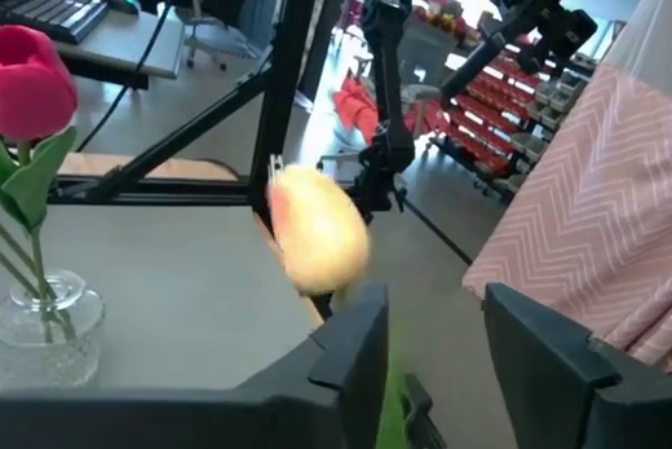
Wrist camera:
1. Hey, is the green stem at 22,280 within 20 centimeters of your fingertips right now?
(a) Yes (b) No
(b) No
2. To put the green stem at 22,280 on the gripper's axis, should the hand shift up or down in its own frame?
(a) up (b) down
(b) down
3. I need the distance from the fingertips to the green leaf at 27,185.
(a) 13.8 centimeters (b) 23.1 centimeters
(b) 23.1 centimeters
